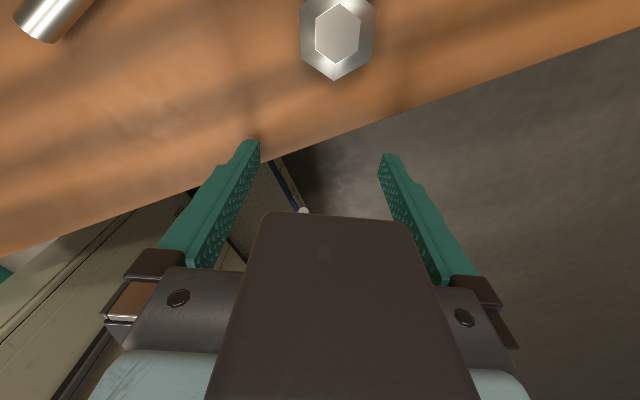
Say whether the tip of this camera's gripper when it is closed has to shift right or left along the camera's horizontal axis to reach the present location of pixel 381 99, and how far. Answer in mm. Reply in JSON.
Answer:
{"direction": "right", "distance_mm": 37}

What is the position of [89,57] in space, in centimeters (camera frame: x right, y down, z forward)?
(-12.8, -7.9, 13.7)

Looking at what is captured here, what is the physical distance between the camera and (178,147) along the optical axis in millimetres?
168

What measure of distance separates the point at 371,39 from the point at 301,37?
3.4 cm

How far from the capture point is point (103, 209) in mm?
199

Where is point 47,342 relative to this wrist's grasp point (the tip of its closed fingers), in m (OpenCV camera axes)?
(-0.493, 0.286, 0.279)

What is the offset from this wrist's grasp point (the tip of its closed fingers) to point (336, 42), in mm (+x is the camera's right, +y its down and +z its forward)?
(7, -47, -49)

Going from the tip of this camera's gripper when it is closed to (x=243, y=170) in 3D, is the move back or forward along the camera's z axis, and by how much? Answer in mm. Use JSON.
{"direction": "back", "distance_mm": 40}

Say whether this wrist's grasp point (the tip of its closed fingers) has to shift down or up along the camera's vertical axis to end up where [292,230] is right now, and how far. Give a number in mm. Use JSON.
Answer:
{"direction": "down", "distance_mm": 34}

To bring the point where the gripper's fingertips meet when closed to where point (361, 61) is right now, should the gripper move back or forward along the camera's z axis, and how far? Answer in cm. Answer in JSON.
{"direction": "back", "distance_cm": 4.0}

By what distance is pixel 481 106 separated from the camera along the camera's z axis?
90.2cm

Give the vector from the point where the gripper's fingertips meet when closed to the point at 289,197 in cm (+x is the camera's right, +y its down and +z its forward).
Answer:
(-11.7, 1.9, 77.8)

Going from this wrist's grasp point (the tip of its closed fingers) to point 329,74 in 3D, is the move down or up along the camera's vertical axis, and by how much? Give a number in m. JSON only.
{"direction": "up", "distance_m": 0.038}

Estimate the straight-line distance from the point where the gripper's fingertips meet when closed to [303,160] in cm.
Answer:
87.7

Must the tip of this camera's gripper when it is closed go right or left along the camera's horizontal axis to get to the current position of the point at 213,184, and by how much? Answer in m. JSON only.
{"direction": "left", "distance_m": 0.049}

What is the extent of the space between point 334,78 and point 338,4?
0.102 ft

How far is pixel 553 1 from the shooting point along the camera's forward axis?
0.12 metres

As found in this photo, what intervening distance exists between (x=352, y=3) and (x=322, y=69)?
1.18 inches

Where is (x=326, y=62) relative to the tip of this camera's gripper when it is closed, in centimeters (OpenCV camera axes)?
(0.3, -4.1, -4.3)

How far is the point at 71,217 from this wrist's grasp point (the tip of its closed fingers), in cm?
21.3
